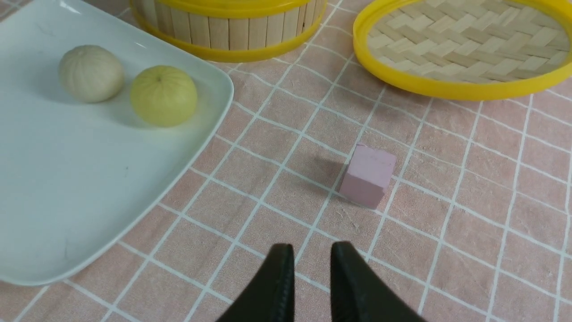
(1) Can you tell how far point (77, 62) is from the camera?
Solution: 333 millimeters
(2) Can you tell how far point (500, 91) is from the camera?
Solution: 358 millimeters
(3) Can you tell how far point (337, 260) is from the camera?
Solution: 102 millimeters
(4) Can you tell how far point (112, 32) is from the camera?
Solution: 402 millimeters
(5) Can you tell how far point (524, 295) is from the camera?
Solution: 317 millimeters
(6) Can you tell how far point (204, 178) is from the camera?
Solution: 347 millimeters
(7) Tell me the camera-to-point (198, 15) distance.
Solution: 382 millimeters
